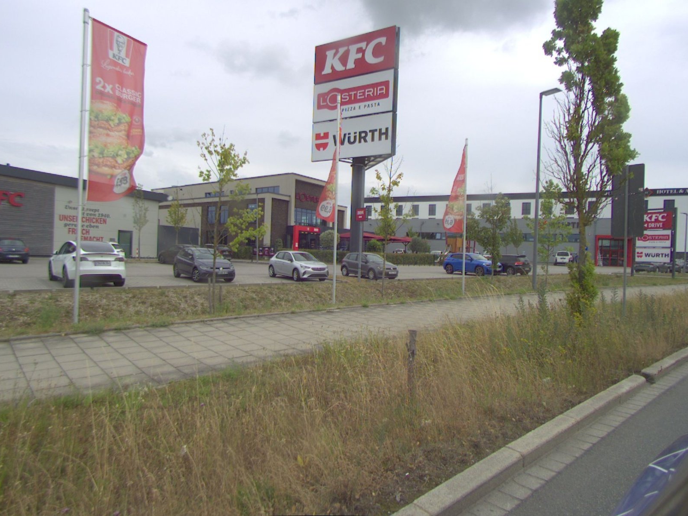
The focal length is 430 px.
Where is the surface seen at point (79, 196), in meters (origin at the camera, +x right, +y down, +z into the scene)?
(-5.80, -1.30, 9.04)

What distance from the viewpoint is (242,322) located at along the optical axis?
7.64m

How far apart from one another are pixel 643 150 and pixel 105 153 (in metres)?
10.8

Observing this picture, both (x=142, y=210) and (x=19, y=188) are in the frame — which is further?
(x=142, y=210)

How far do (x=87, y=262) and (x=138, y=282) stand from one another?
268cm

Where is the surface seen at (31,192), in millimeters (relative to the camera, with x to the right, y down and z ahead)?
(-22665, -4536, 29684)

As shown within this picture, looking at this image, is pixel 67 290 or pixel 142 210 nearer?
pixel 67 290

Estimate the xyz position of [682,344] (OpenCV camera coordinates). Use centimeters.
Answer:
(535, 132, 711)

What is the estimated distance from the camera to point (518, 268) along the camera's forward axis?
99.1 ft

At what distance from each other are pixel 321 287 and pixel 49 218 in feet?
79.5

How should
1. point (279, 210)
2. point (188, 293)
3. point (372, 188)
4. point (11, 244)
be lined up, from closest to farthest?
point (188, 293) < point (372, 188) < point (11, 244) < point (279, 210)

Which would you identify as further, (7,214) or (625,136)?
(7,214)

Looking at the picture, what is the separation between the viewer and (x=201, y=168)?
1251cm

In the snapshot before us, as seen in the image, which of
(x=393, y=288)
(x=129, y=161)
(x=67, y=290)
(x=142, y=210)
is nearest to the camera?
(x=129, y=161)

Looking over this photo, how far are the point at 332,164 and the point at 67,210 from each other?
26597 millimetres

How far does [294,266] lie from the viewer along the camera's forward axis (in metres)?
21.1

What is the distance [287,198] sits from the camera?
4795cm

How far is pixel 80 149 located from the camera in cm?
906

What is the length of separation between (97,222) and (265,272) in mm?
18252

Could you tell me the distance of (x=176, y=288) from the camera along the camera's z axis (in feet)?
50.4

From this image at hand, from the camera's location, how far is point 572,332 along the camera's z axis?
7.52 m

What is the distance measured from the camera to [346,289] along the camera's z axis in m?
19.9

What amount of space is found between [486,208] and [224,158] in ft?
46.0
